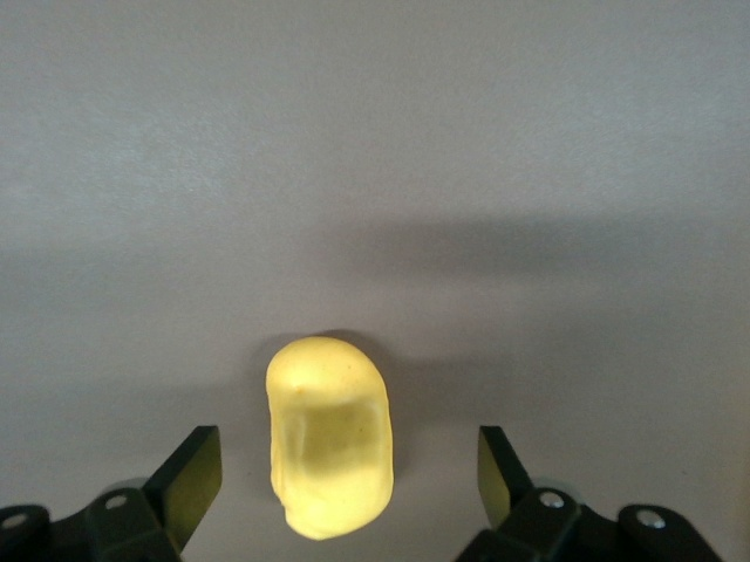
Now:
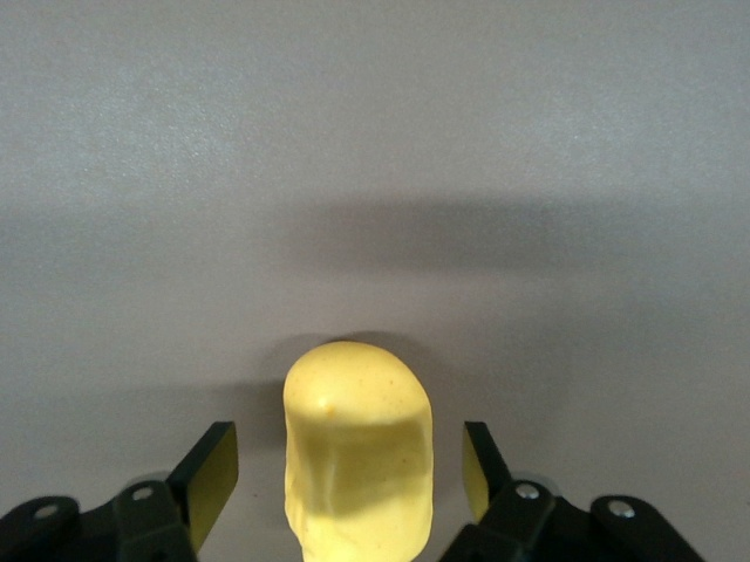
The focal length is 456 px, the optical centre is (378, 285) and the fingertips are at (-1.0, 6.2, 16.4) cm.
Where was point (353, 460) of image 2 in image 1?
[320, 432]
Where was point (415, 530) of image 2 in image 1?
[374, 490]
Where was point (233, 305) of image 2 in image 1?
[223, 310]
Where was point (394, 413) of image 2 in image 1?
[350, 391]
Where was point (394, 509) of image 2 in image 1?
[355, 471]
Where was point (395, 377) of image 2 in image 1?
[353, 363]
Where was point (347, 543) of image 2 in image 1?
[318, 499]
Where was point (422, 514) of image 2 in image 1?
[380, 476]
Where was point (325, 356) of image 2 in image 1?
[296, 348]
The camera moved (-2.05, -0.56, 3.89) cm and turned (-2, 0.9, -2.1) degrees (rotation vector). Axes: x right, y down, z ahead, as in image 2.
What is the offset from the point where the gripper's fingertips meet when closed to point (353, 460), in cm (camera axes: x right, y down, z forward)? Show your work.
Match in image 1: (320, 432)
Lens distortion: small
Corrected for the turn = (320, 432) rotated by (2, -0.9, 2.1) degrees = (308, 413)
Shift in y = 413 − 460 = -47 px
Pixels from centre = 413 − 285 = 128 px
Depth = (focal length × move down − pixels from centre × move ahead) / shift = (456 × (-0.56) − 128 × 3.89) / (-47) = (-255.36 − 497.92) / (-47) = -753.28 / (-47) = 16.0 cm
Right of the camera = (x − centre x) × depth / focal length = (353 − 378) × 16.0 / 456 = -0.9 cm
Down from the camera = (y − centre y) × depth / focal length = (460 − 285) × 16.0 / 456 = 6.1 cm
From the fingertips = (right, down, depth) − fingertips = (-0.9, 6.1, 16.0) − (-1.0, 6.2, 16.4) = (0.1, -0.1, -0.4) cm
If I closed now, would that point be between the fingertips? yes
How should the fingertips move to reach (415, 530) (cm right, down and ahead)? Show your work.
Match in image 1: (374, 490)
Lens distortion: small
Corrected for the turn = (374, 490) rotated by (2, -0.9, 2.1) degrees = (360, 471)
Shift in y = 471 − 530 = -59 px
Pixels from centre = 471 − 285 = 186 px
Depth = (focal length × move down − pixels from centre × move ahead) / shift = (456 × (-0.56) − 186 × 3.89) / (-59) = (-255.36 − 723.54) / (-59) = -978.9 / (-59) = 16.6 cm
Right of the camera = (x − centre x) × depth / focal length = (415 − 378) × 16.6 / 456 = 1.3 cm
Down from the camera = (y − centre y) × depth / focal length = (530 − 285) × 16.6 / 456 = 8.9 cm
From the fingertips = (right, down, depth) − fingertips = (1.3, 8.9, 16.6) − (-1.0, 6.2, 16.4) = (2.3, 2.7, 0.2) cm
If I closed now, would that point be between the fingertips? no
